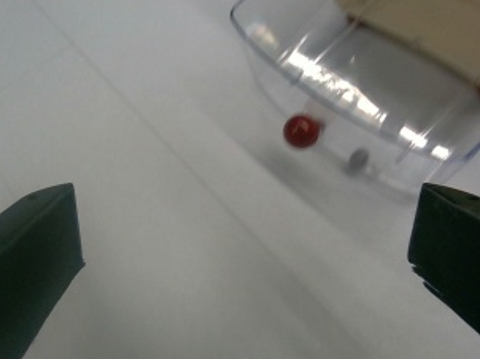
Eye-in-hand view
grip width for the small red knob at column 302, row 129: 0.016 meters
